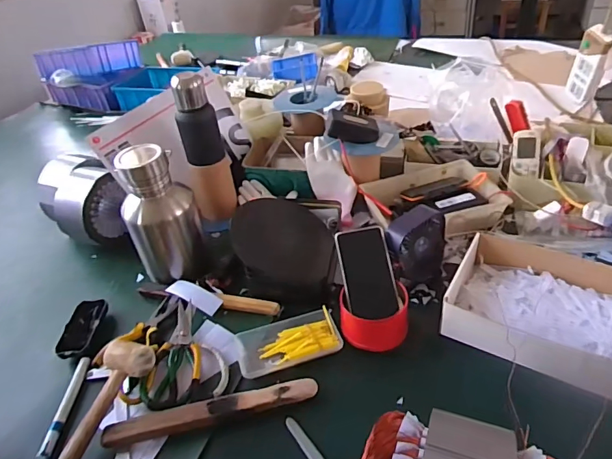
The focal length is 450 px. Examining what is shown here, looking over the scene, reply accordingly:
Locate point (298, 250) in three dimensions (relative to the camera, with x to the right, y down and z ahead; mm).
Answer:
(-14, 37, 797)

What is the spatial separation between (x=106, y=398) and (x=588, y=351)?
0.646 meters

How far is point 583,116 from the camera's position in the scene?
114.6 centimetres

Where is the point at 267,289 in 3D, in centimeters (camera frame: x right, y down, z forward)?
(-6.3, 9.8, 73.8)

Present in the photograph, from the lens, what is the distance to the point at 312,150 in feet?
3.051

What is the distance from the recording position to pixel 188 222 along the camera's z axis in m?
0.771

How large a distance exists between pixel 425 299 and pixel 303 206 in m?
0.287

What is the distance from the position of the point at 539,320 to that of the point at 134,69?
1.336m

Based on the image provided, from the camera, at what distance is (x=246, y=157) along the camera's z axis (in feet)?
3.300

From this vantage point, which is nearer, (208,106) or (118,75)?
(208,106)

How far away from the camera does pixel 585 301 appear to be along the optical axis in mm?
650

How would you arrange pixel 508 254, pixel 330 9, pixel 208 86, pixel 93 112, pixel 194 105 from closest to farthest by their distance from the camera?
pixel 508 254, pixel 194 105, pixel 208 86, pixel 93 112, pixel 330 9

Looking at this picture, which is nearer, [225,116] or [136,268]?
[136,268]

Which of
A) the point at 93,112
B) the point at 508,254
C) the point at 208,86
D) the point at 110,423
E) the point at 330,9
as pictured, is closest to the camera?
the point at 110,423

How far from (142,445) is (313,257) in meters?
0.386

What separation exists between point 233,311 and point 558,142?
68.9 cm

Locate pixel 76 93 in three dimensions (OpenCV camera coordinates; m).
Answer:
(-0.691, -0.410, 1.373)

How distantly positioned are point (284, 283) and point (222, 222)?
0.909ft

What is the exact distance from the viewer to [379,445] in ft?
1.288

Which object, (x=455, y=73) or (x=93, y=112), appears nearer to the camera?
(x=455, y=73)

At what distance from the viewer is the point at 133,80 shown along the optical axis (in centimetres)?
143.0

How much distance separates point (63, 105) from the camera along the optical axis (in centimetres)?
140.8

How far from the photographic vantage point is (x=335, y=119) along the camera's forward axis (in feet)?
2.793
